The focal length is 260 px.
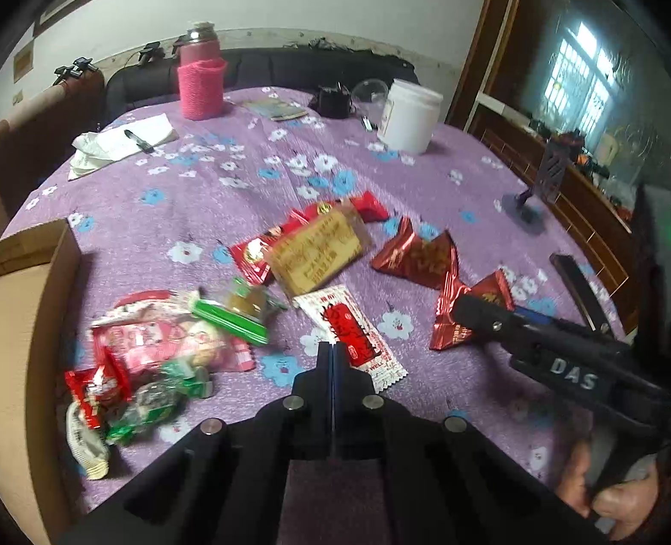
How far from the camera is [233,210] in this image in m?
0.207

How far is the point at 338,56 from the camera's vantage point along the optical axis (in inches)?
40.69

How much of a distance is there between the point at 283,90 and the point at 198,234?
455 millimetres

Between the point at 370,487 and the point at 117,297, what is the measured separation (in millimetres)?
196

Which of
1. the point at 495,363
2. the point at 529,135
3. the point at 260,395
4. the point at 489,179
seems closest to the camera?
the point at 260,395

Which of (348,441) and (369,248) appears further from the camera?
(369,248)

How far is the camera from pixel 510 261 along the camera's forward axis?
0.242m

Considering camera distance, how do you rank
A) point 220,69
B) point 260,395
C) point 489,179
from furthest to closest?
point 489,179 → point 220,69 → point 260,395

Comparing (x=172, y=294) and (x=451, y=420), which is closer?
(x=451, y=420)

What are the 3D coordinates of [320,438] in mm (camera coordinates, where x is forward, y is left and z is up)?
(66, 4, -48)

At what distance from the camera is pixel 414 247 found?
182mm

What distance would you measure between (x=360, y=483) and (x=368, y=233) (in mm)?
173

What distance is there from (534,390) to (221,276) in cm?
24.7

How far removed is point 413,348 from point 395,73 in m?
1.513

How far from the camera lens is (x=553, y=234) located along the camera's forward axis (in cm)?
31.9

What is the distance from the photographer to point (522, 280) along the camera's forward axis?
22.6 cm

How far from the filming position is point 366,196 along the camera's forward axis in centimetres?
23.6

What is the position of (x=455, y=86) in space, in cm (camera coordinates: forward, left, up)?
(132.9, -81.8, 127.1)

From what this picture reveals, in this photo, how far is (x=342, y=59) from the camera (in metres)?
1.037

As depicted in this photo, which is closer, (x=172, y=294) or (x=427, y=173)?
(x=172, y=294)

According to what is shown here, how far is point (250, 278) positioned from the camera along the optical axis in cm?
16.0

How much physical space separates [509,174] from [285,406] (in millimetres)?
573

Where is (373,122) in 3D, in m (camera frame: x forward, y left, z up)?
(0.421, -0.069, 0.273)
